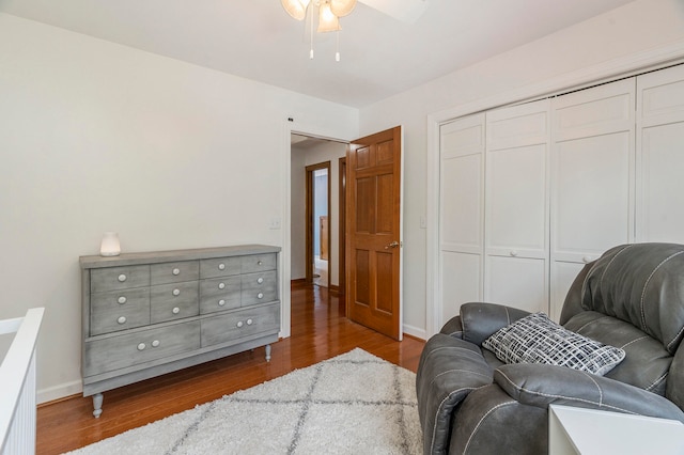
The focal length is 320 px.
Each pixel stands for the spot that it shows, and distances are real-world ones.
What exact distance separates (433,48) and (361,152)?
134 centimetres

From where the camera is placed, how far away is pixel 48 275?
2119 millimetres

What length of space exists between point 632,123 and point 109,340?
11.5 ft

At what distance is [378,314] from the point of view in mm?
3342

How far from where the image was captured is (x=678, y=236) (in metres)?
1.82

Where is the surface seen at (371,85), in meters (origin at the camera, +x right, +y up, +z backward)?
(0.29, 1.39, -3.13)

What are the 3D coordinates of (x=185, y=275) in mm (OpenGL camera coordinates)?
(-1121, -341, -2291)

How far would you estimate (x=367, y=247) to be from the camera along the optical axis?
351cm

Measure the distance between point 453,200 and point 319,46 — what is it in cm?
173

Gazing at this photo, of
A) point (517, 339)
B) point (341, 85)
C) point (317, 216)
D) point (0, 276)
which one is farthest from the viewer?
point (317, 216)

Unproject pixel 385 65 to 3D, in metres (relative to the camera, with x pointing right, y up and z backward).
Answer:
(0.37, 1.37, -2.71)

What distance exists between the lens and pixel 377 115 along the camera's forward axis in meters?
3.62

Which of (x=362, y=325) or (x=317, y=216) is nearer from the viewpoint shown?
(x=362, y=325)

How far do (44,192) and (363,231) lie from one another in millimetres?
2653

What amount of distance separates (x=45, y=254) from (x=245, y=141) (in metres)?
1.68

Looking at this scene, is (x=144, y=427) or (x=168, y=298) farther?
(x=168, y=298)

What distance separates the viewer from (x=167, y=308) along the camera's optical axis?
2203 millimetres

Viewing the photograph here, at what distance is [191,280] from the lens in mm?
2316

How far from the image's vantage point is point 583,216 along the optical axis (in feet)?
7.16

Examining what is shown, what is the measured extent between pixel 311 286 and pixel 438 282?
9.80ft

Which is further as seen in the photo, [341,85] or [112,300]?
[341,85]

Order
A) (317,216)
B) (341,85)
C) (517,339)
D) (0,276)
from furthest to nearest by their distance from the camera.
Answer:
(317,216) > (341,85) > (0,276) > (517,339)

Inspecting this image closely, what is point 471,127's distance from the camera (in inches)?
111
